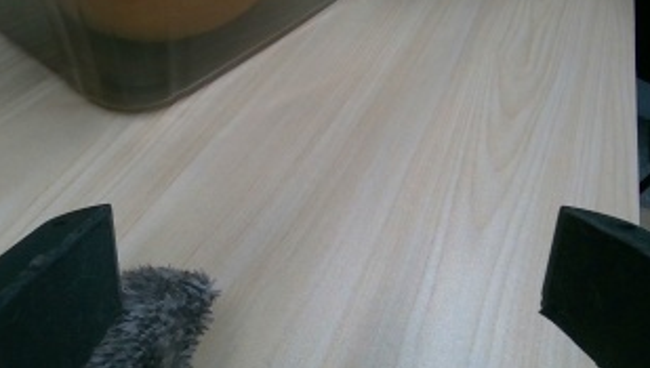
(1) How far does the spot at pixel column 442, row 333 sit from the spot at pixel column 320, row 78 in cm?
Solution: ~13.8 cm
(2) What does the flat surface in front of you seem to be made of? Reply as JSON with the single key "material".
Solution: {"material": "wood or wood-look laminate"}
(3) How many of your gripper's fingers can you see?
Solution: I can see two of my gripper's fingers.
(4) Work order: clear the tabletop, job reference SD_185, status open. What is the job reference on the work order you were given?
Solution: The job reference is SD_185.
(5) What's the distance between the fur seen at column 139, row 360 and the spot at pixel column 577, row 272 in cm?
Solution: ~8.8 cm
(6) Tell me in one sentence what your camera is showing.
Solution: My dark gripper fingers are open over a pale wood-grained surface, with a piece of grey fluffy material at the lower left and a see-through container holding something orange-brown at the upper left.
